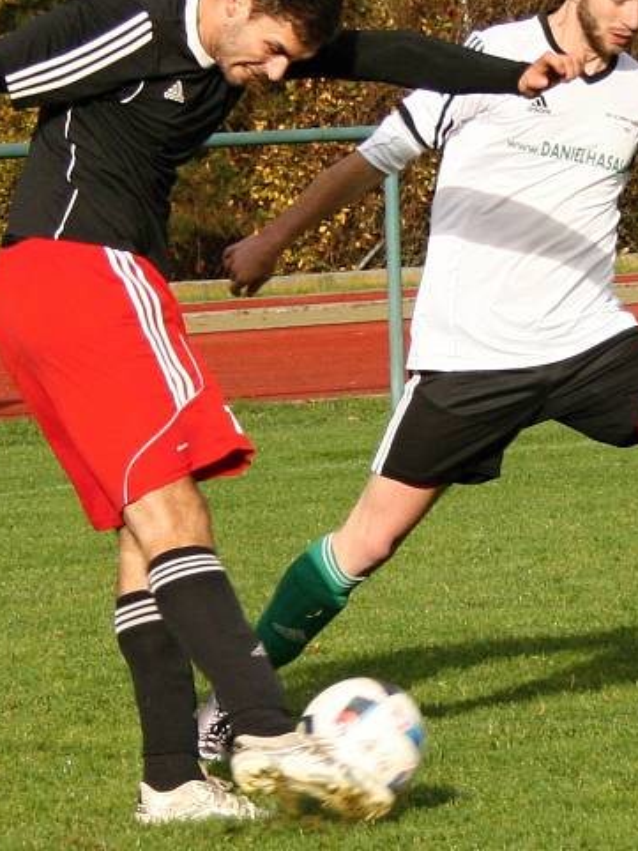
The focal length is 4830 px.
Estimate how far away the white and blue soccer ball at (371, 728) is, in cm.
943.7
